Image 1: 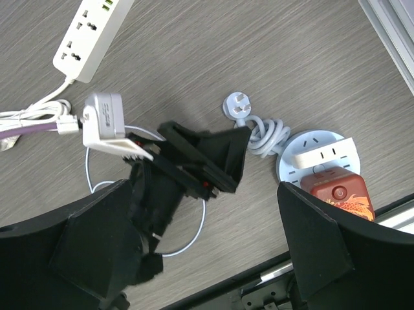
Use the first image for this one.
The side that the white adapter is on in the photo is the right.
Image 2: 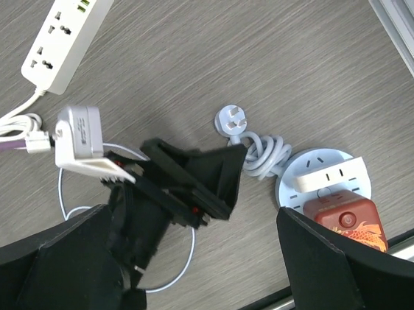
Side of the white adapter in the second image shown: right.
